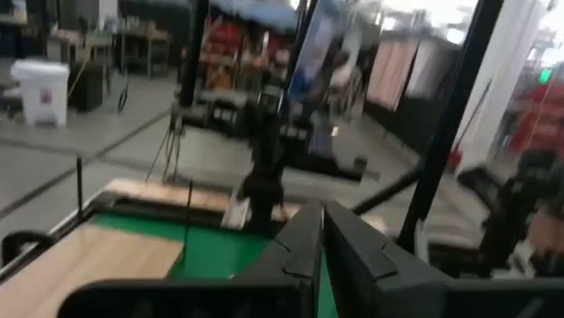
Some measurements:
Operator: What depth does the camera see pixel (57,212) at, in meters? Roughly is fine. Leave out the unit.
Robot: 2.06
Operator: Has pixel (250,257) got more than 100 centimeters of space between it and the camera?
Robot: no
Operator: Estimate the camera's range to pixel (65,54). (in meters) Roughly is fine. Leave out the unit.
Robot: 3.79
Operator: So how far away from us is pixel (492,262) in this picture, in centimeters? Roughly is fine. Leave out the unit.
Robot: 77
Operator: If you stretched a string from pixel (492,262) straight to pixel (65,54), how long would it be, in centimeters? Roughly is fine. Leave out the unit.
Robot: 456
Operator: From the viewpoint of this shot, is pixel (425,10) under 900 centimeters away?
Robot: yes
